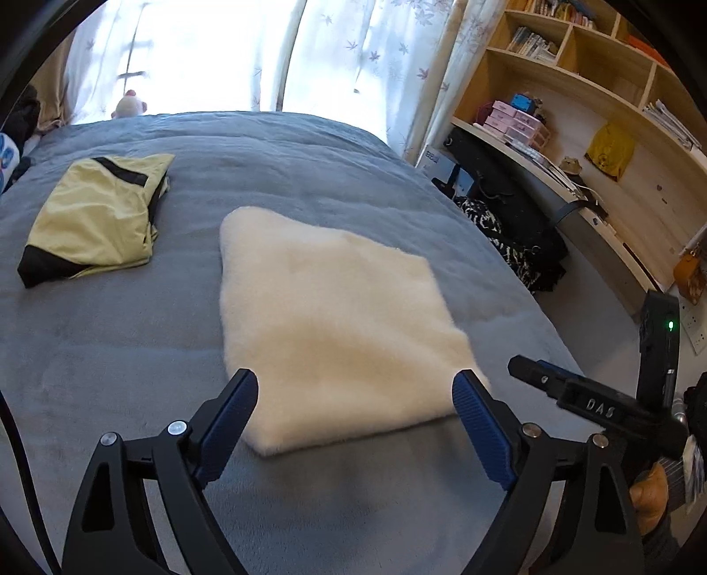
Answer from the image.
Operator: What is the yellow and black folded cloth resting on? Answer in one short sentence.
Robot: It is resting on the bed with the grey-blue cover.
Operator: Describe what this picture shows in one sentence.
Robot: A wide-angle view of a bedroom shows two pieces of folded fabric lying on a bed, with gripper jaws in the foreground, curtained windows behind and a wooden desk and shelves on the right.
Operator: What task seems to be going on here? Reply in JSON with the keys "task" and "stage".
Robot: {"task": "handling or folding soft fabric items on a bed", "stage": "the gripper jaws are open near the cream fluffy item"}
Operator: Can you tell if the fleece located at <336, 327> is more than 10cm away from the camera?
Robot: yep
